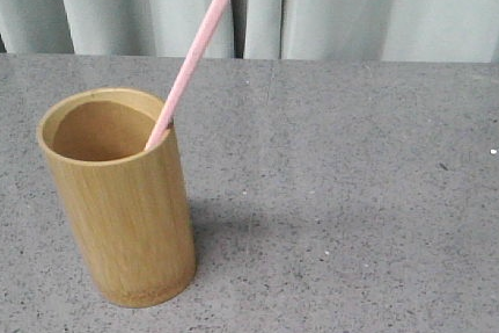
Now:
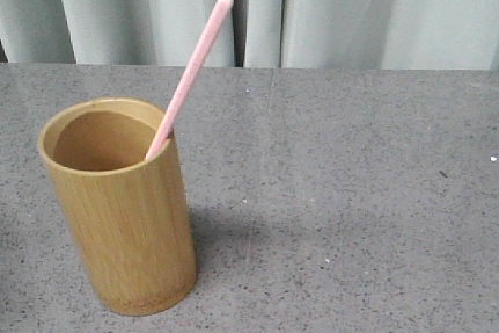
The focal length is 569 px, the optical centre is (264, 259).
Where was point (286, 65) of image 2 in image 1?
[286, 56]
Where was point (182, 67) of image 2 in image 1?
[181, 58]
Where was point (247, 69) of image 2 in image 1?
[247, 60]
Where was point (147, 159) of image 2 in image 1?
[146, 150]
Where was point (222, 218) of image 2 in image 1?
[222, 210]
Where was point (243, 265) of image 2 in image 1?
[243, 257]
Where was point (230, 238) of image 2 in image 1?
[230, 230]
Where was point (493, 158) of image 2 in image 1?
[493, 151]
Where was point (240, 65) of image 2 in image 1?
[240, 56]
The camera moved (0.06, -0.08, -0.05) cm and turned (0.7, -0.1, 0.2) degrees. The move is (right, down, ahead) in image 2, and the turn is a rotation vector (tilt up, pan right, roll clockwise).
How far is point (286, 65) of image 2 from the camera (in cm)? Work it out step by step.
In image 1: (286, 56)
Lens distortion: small
Without the rotation = (286, 56) rotated by (-0.7, 0.1, -0.2) degrees = (286, 64)
Parallax in y = 64 - 65 = -1 px, too small to triangulate
Depth ≈ 66.2 cm
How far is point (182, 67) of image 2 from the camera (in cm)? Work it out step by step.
In image 1: (181, 58)
Lens distortion: small
Without the rotation = (181, 58) rotated by (-0.7, 0.1, -0.2) degrees = (182, 66)
Parallax in y = 66 - 67 = -1 px, too small to triangulate
Depth ≈ 65.7 cm
